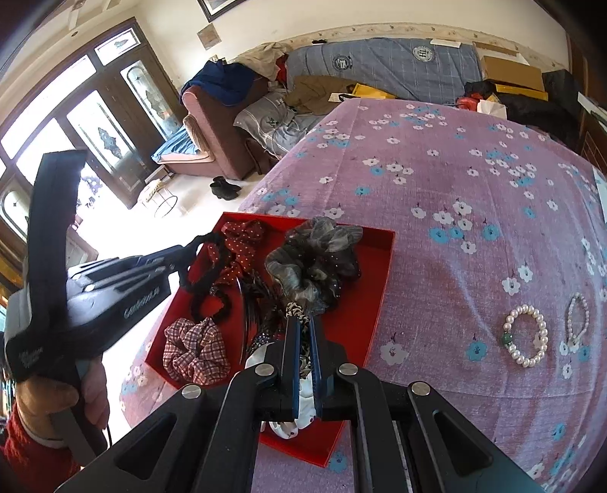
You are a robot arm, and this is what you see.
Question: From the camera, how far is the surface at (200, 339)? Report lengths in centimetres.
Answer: 23

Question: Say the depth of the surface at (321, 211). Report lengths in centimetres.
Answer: 33

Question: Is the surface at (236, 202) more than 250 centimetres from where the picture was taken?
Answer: no

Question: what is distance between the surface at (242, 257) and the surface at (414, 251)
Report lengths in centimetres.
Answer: 20

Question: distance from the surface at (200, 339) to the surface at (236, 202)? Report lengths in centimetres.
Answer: 167

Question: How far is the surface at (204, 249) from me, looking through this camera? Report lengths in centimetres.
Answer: 29

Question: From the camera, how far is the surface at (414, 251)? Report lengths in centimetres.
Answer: 25

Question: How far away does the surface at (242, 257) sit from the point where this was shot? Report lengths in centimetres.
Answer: 27

